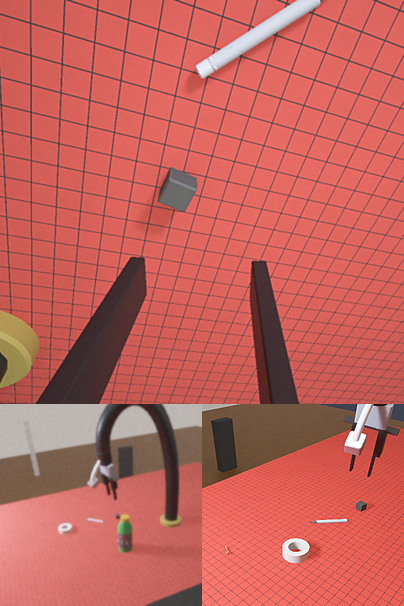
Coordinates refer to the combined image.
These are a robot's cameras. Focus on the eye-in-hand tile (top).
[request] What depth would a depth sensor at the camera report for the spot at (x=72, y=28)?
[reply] 17.4 cm
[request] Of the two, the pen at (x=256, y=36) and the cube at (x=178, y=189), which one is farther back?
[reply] the cube
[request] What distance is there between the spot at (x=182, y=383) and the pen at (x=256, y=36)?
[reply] 34.5 cm
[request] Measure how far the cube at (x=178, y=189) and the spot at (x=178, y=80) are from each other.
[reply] 6.7 cm
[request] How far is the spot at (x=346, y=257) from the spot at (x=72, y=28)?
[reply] 25.7 cm
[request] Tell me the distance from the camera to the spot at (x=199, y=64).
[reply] 17.8 cm
